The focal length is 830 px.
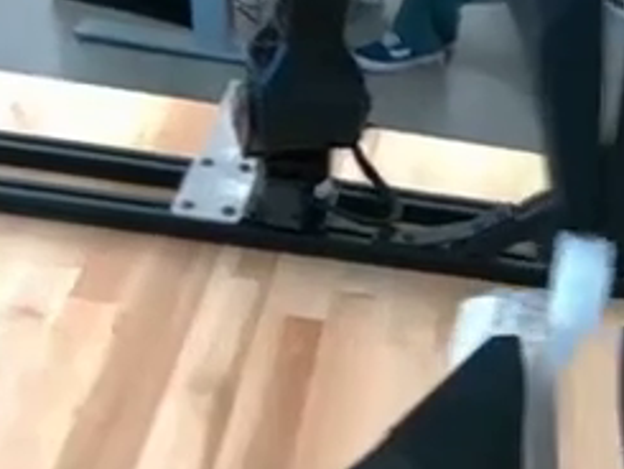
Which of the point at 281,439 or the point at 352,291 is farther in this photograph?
the point at 352,291

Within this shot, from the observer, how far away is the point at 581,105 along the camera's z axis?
12.0 cm

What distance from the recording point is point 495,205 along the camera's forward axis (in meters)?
0.665

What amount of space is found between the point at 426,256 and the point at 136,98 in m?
0.325

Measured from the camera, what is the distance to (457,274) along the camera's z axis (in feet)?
2.064

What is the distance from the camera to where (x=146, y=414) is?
21.11 inches

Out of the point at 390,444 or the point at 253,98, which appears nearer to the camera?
the point at 390,444

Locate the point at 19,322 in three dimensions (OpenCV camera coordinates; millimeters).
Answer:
(-186, 57, 591)

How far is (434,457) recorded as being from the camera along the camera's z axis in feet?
0.223

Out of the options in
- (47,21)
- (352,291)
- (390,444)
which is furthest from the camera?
(47,21)

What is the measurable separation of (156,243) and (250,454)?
0.201 metres

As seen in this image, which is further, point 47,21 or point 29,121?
point 47,21

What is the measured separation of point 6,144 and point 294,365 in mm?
312

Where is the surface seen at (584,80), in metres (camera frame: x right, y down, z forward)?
(0.041, -0.024, 0.120)

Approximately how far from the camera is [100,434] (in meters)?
0.525

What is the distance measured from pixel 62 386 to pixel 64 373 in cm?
1.1

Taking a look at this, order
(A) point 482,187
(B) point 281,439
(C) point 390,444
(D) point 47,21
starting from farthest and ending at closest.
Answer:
(D) point 47,21 → (A) point 482,187 → (B) point 281,439 → (C) point 390,444

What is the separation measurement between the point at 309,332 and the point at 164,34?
191.8 centimetres

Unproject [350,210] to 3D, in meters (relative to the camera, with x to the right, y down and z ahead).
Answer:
(0.032, -0.019, 0.659)

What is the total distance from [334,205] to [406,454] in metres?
0.575

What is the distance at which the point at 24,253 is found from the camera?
63.8cm

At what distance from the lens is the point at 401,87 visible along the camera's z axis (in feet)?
7.723

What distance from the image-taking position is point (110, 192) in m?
0.670
